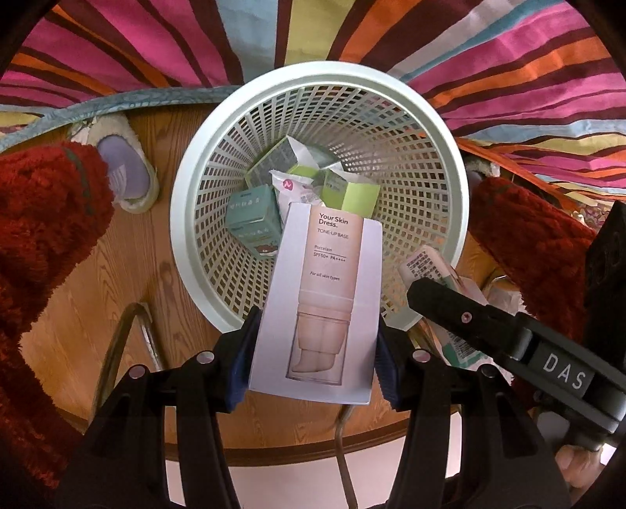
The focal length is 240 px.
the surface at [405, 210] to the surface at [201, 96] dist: 266 mm
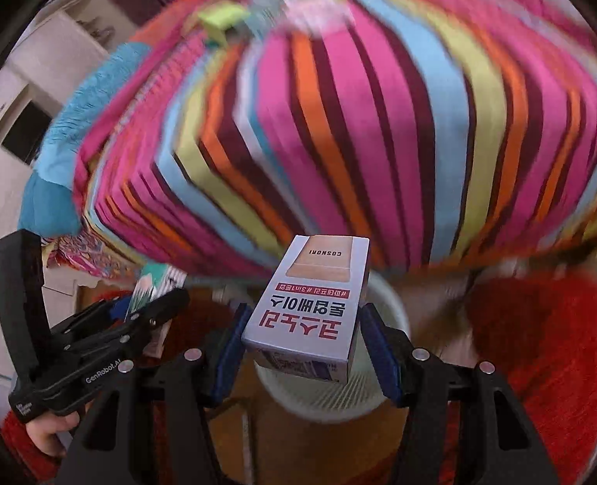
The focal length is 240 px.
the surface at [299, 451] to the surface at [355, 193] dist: 647 mm
